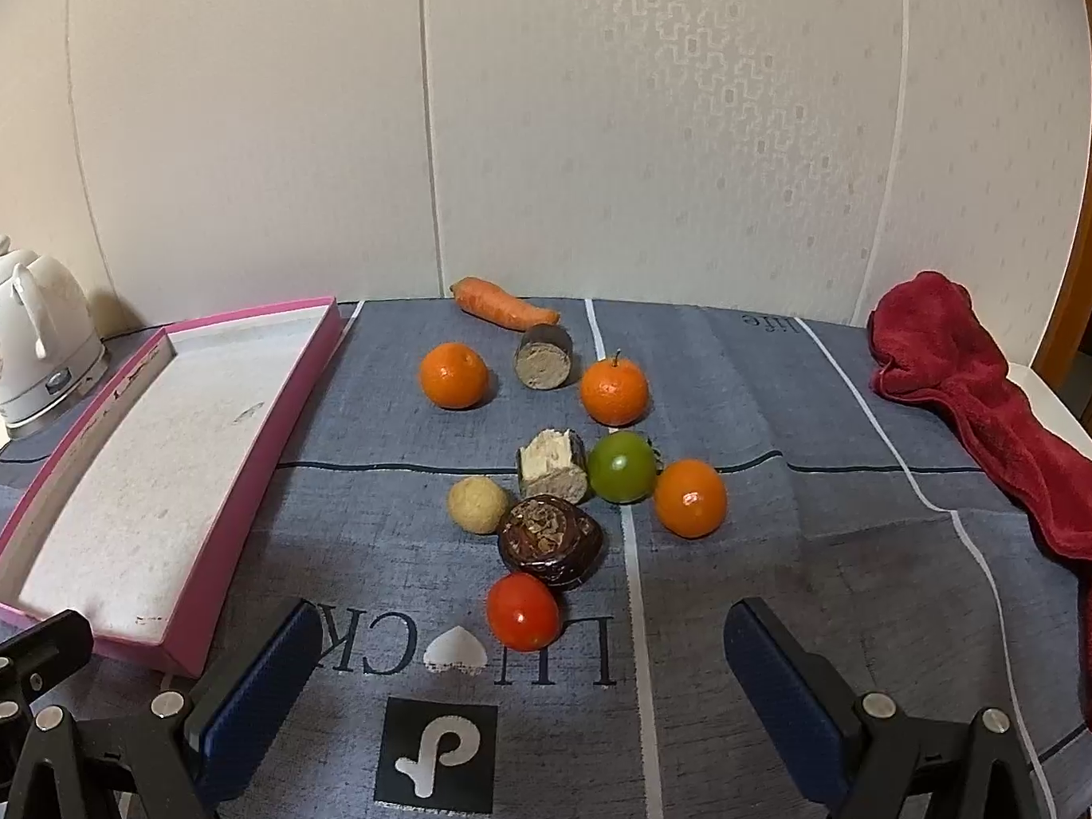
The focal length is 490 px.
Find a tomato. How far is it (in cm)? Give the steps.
Position in the image: (522, 612)
Endpoints: (495, 583), (550, 644)
Apparent size = sqrt((550 - 495)^2 + (644 - 583)^2) = 82 px
Physical size: about 3.1 cm
Depth = focal length * physical size / apparent size = 490 * 3.1 / 82 = 18.5 cm
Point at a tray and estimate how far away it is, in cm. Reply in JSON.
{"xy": [253, 472], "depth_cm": 22.4}
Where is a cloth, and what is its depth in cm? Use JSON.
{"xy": [771, 536], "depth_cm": 21.0}
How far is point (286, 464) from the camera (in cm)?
25.7
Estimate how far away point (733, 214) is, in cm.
34.3
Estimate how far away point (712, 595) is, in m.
0.194
